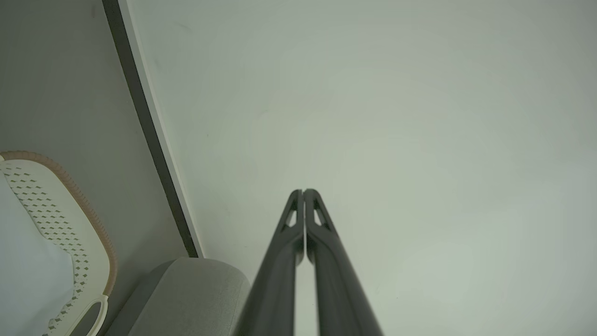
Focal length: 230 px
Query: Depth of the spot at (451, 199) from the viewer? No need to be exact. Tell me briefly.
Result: The camera sees the spot at (451, 199) at a depth of 77 cm.
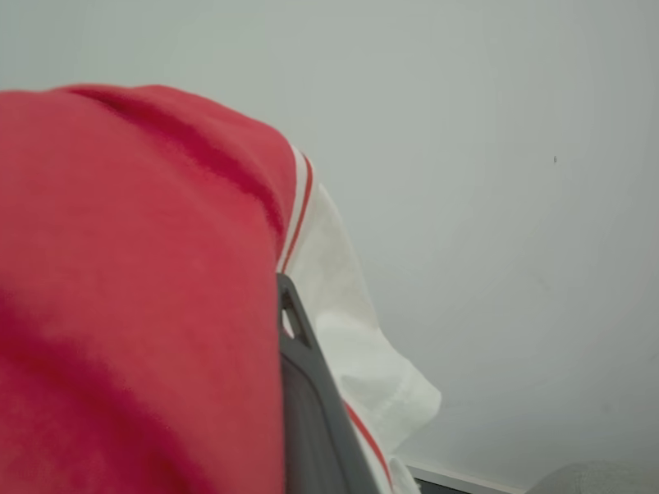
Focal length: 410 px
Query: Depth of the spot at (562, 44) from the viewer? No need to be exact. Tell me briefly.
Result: The camera sees the spot at (562, 44) at a depth of 52 cm.
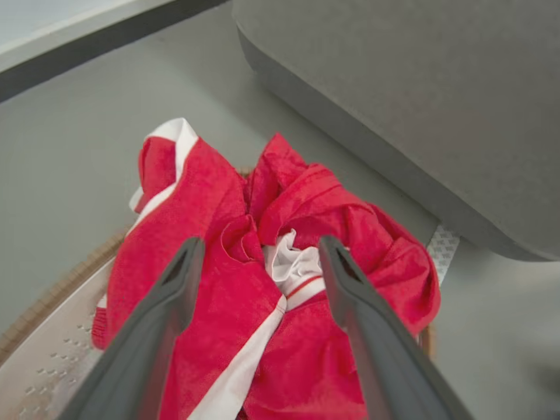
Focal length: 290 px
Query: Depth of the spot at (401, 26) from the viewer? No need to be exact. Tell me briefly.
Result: The camera sees the spot at (401, 26) at a depth of 29 cm.
